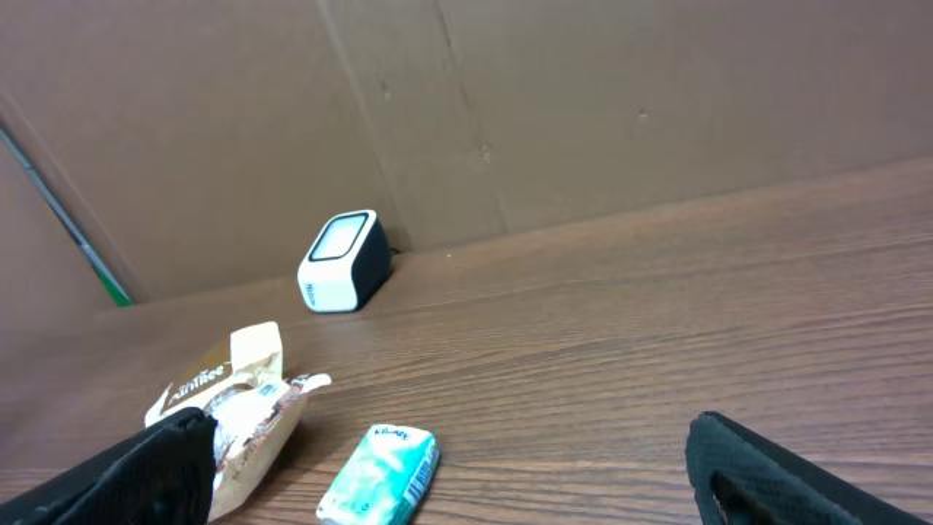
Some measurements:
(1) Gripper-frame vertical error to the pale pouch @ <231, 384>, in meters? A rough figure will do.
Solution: 0.20 m down
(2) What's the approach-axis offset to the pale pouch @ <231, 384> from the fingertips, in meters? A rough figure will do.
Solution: 0.25 m
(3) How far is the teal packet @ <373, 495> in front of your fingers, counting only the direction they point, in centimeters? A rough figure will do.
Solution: 13 cm
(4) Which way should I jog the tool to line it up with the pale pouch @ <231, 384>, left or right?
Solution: Left
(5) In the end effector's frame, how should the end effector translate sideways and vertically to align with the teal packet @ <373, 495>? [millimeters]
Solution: 55 mm left; 181 mm down
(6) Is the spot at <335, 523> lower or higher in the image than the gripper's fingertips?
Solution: Lower
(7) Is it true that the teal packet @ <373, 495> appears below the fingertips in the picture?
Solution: Yes
